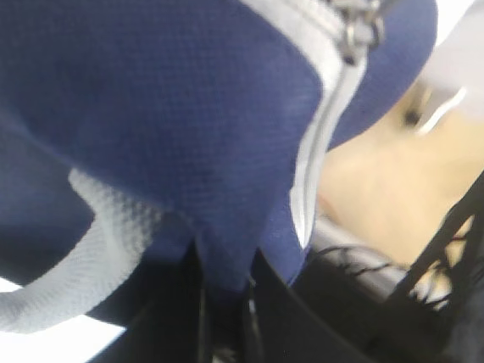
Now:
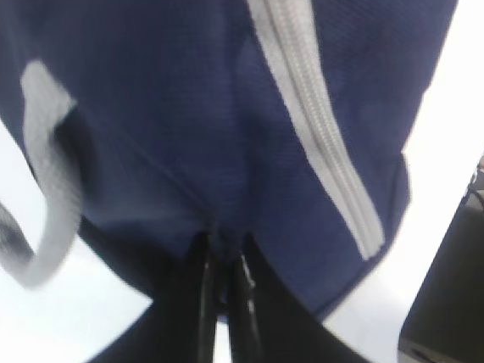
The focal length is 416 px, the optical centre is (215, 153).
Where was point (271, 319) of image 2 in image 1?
on the gripper
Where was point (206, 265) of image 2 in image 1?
on the gripper
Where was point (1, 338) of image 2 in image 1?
out of view
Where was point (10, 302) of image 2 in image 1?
out of view
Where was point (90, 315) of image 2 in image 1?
out of view
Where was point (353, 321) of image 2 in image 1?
hidden
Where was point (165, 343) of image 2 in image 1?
on the gripper
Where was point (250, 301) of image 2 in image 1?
on the gripper
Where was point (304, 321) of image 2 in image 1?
on the gripper
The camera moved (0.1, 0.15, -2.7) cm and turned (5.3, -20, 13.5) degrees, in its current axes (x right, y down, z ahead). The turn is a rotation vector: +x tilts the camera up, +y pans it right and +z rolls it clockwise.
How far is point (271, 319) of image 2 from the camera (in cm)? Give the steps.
Match in image 1: it moves with the camera, so can't triangulate
Depth by eye: about 7.5 cm
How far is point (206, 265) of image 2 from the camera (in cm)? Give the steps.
Match in image 1: it moves with the camera, so can't triangulate
Depth by eye: about 9.6 cm
